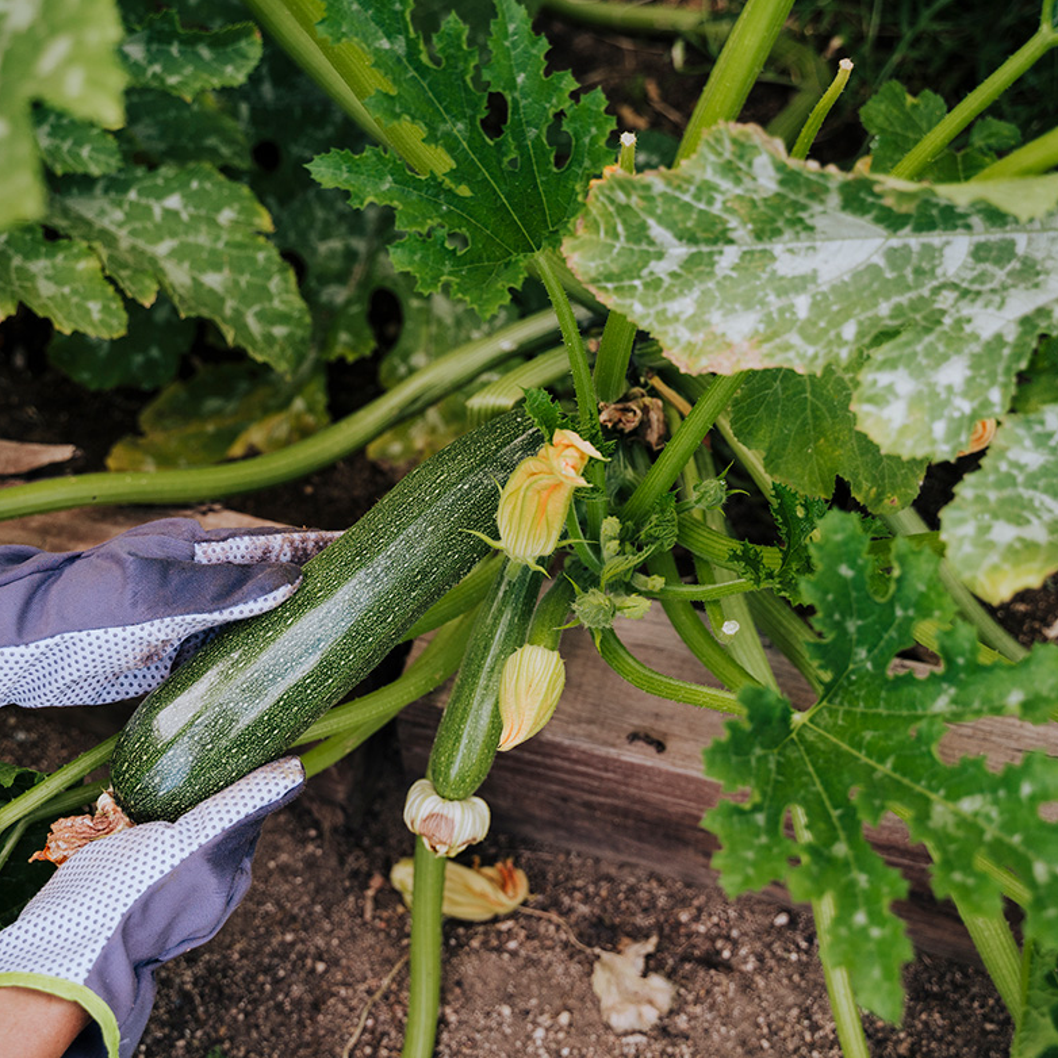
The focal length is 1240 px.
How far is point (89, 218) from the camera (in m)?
0.733
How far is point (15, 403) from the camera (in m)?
0.914
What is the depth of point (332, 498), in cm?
86.9
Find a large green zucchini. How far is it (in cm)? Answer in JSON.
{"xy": [317, 632], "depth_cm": 59.4}
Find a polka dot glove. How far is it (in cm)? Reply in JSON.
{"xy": [114, 609], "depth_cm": 59.5}
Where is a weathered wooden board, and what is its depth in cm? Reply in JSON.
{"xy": [666, 788], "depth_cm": 71.4}
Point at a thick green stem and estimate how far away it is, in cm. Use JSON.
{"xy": [169, 480], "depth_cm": 72.9}
